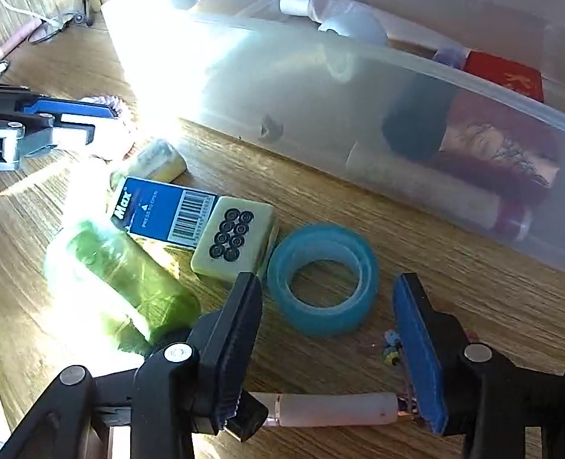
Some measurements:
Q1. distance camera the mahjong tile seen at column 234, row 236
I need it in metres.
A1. 0.139

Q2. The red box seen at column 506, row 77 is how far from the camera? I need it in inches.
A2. 7.1

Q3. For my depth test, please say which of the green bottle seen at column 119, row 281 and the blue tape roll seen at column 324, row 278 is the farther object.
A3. blue tape roll

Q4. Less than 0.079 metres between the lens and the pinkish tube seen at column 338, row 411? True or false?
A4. false

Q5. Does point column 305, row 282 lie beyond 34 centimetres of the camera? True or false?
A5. false

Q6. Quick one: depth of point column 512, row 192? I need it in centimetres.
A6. 11.0

